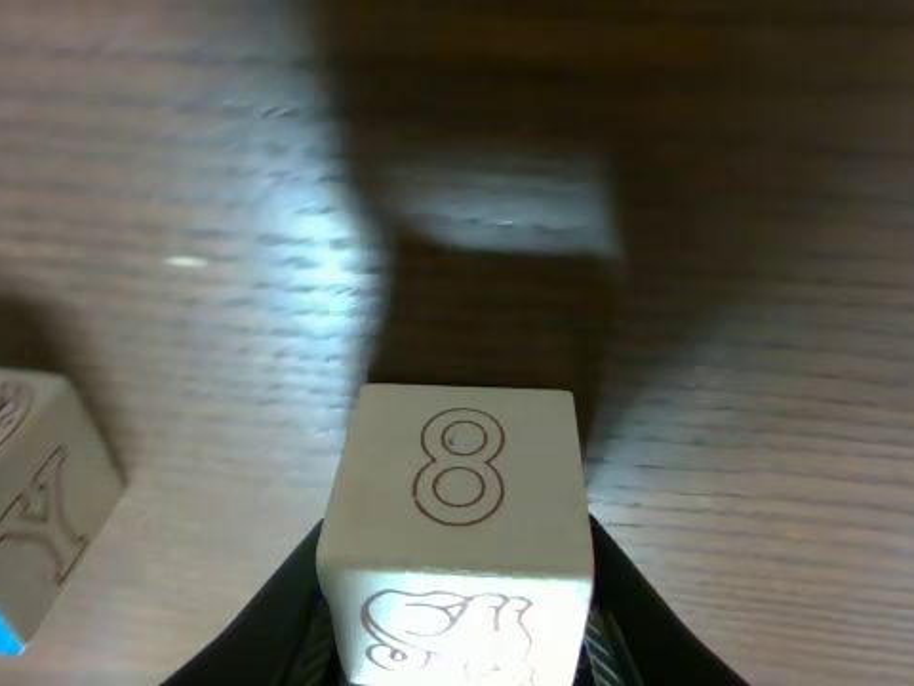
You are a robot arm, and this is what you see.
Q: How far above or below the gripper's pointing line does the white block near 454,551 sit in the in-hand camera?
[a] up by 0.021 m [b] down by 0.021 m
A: [a]
